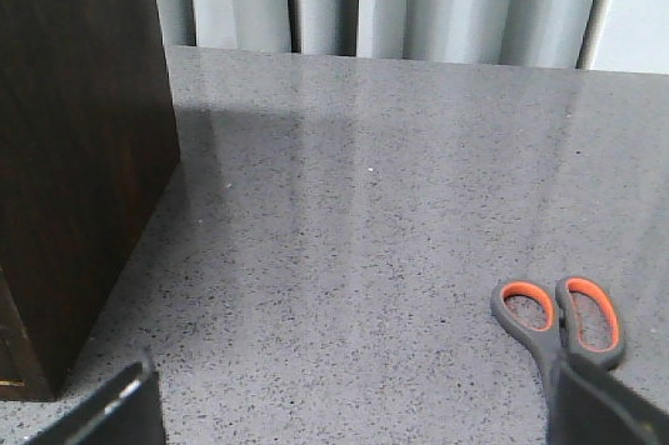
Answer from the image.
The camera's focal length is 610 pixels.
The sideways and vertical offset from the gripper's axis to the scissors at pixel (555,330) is 12 cm right and 11 cm down.
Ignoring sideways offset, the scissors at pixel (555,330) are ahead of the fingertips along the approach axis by 22 cm.
